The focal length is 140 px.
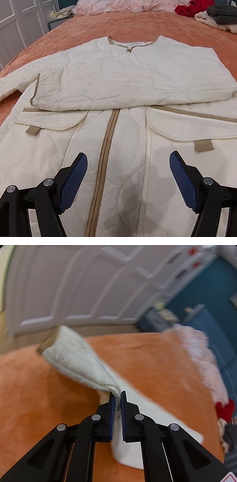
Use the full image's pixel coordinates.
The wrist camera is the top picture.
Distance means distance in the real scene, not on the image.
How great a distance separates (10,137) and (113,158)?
8.20 inches

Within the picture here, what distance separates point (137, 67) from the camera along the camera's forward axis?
1.043 feet

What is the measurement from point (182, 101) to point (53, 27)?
2.04m

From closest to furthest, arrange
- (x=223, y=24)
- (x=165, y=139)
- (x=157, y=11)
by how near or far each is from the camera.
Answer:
1. (x=165, y=139)
2. (x=223, y=24)
3. (x=157, y=11)

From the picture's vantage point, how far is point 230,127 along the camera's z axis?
0.595 feet

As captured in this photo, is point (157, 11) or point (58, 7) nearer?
point (157, 11)

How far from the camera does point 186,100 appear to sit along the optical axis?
228 millimetres

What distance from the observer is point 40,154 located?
0.19 m

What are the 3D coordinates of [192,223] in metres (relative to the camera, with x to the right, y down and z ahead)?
(0.082, 0.122, 0.111)

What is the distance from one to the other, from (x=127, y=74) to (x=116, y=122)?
0.12 meters

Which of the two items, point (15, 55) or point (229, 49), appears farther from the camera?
point (15, 55)

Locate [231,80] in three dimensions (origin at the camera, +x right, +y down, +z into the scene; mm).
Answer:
(251, -85, 234)

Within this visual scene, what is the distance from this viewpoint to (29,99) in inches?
11.36

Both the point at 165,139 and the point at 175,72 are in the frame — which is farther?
the point at 175,72

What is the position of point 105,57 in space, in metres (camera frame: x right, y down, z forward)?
(-0.038, -0.168, 0.369)

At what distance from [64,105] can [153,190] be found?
0.669 feet

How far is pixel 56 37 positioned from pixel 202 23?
99.6 centimetres

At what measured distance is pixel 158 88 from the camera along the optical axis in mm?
259

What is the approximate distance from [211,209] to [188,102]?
0.21 meters

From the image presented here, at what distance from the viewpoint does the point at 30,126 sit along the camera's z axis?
230mm

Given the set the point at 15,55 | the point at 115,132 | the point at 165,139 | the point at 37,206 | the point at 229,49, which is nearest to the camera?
the point at 37,206

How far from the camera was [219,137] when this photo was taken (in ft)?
0.57

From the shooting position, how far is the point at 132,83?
0.27 metres
